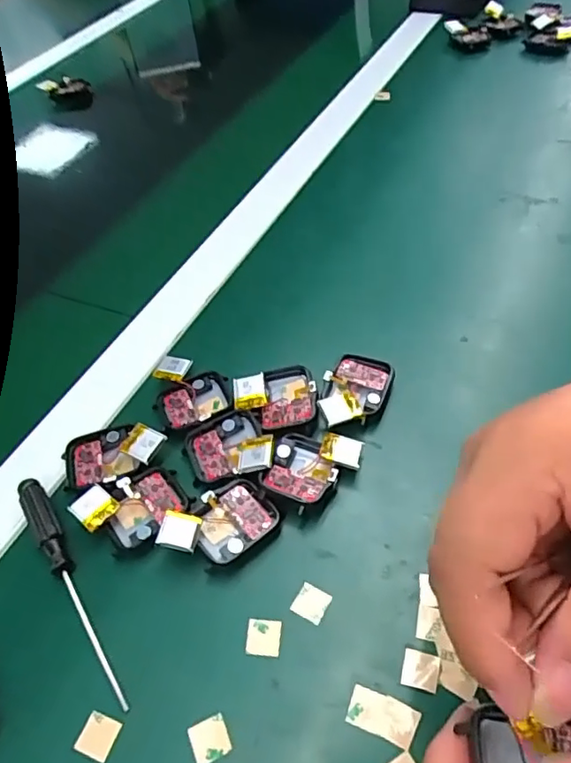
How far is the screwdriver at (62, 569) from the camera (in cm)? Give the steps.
Edges: (24, 480), (127, 711)
Real size across the view: about 12.6 cm
Apparent size = sqrt((127 - 24)^2 + (711 - 480)^2) = 253 px
Focal length: about 570 px
Depth = focal length * real size / apparent size = 570 * 12.6 / 253 = 28.4 cm
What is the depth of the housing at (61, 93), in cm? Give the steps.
Edges: (36, 87), (92, 87)
Real size across the view: about 6.9 cm
Apparent size = 92 - 36 = 56 px
Depth = focal length * real size / apparent size = 570 * 6.9 / 56 = 70.2 cm
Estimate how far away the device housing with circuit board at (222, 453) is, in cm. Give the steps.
Edges: (190, 465), (260, 430)
Real size across the view: about 4.5 cm
Apparent size = sqrt((260 - 190)^2 + (465 - 430)^2) = 78 px
Depth = focal length * real size / apparent size = 570 * 4.5 / 78 = 32.9 cm
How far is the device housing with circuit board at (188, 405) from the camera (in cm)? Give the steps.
Edges: (160, 416), (230, 388)
Real size across the view: about 4.6 cm
Apparent size = sqrt((230 - 160)^2 + (416 - 388)^2) = 75 px
Depth = focal length * real size / apparent size = 570 * 4.6 / 75 = 35.0 cm
